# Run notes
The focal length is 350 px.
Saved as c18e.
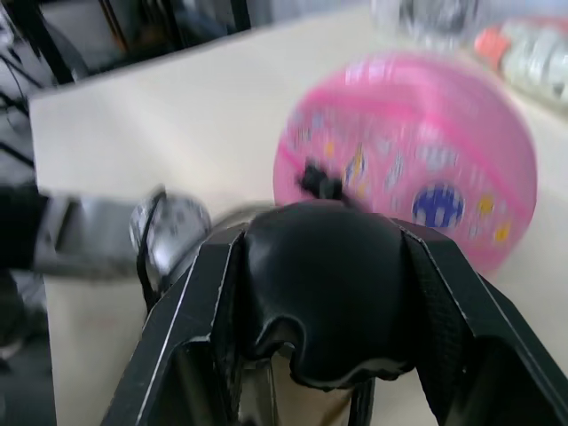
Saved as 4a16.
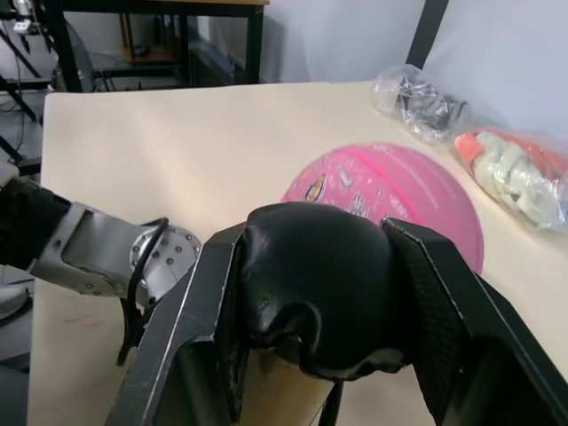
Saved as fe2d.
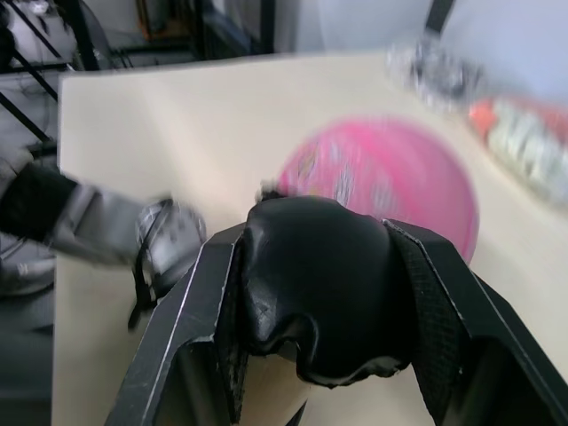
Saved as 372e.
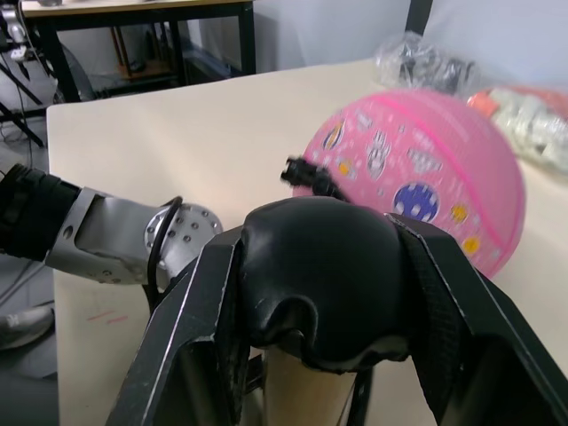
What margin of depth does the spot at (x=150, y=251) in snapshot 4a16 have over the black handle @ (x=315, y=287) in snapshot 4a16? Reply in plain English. Approximately 19.7 cm.
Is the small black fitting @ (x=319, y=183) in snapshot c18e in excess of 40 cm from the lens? no
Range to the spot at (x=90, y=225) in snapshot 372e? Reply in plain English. Depth: 24.5 cm.
